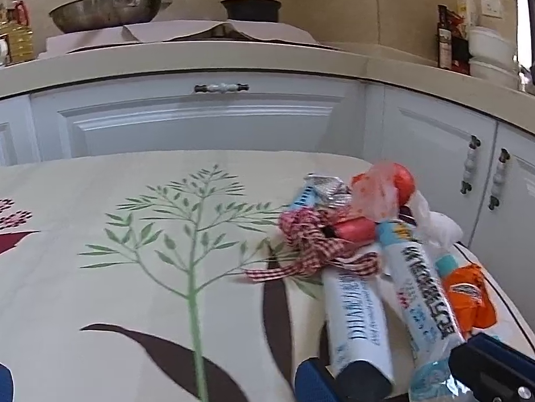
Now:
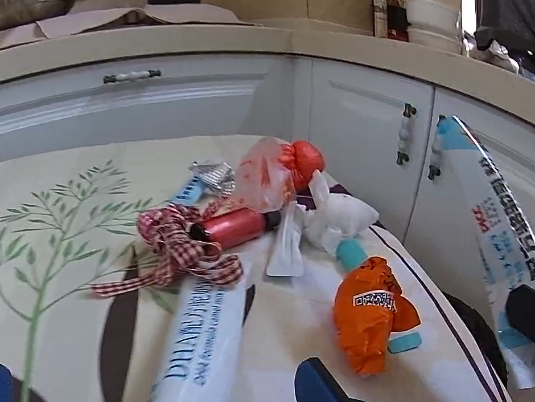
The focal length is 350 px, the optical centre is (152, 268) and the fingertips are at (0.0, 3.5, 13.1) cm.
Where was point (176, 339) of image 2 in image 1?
[344, 313]
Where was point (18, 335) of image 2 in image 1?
[178, 310]
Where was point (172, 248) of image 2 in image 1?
[316, 244]
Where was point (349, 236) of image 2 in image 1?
[444, 249]
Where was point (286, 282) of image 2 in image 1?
[401, 280]
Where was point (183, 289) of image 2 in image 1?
[327, 279]
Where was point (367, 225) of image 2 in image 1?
[453, 242]
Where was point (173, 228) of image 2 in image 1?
[311, 227]
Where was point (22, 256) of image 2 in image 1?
[159, 241]
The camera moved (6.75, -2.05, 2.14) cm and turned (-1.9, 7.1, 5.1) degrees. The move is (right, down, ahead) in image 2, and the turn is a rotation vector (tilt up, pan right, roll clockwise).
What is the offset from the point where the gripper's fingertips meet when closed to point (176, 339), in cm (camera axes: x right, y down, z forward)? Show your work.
Same point in image 1: (344, 313)
Lens distortion: too large to triangulate
Depth ≈ 14.5 cm
Right of the camera = (x − centre x) × depth ÷ focal length = (176 − 152) × 14.5 ÷ 350 = 1.0 cm
Down from the camera = (y − centre y) × depth ÷ focal length = (339 − 268) × 14.5 ÷ 350 = 2.9 cm
From the fingertips = (right, down, depth) − fingertips = (1.0, 2.9, 14.5) − (0.0, 3.5, 13.1) = (1.0, -0.6, 1.4) cm
Would closing now pinch that exact spot? no
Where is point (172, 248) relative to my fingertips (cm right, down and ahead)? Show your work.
Same point in image 1: (316, 244)
Lens distortion: too large to triangulate
Depth ≈ 20.3 cm
Right of the camera = (x − centre x) × depth ÷ focal length = (172 − 152) × 20.3 ÷ 350 = 1.2 cm
Down from the camera = (y − centre y) × depth ÷ focal length = (248 − 268) × 20.3 ÷ 350 = -1.2 cm
From the fingertips = (right, down, depth) − fingertips = (1.2, -1.2, 20.3) − (0.0, 3.5, 13.1) = (1.2, -4.7, 7.2) cm
Would closing now pinch that exact spot? no
